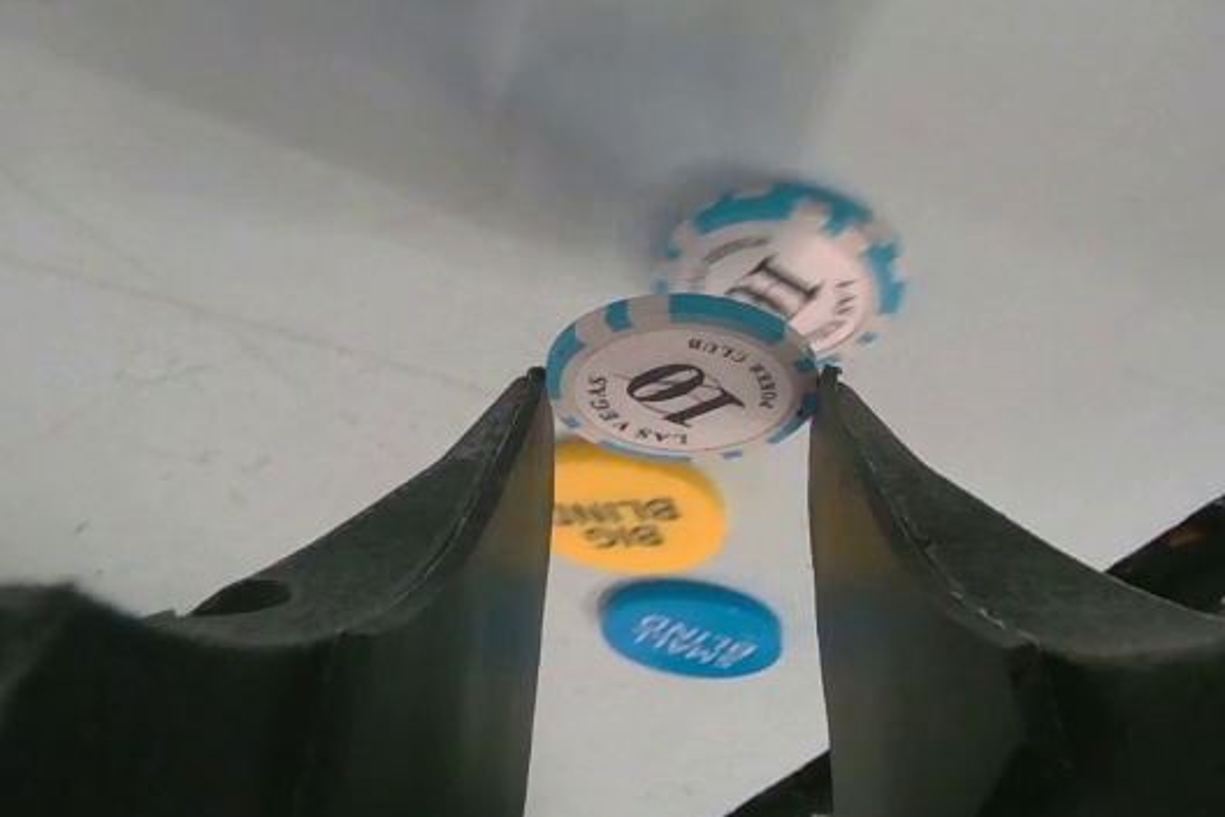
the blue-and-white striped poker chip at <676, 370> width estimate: 39 mm
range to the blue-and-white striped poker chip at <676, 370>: 141 mm
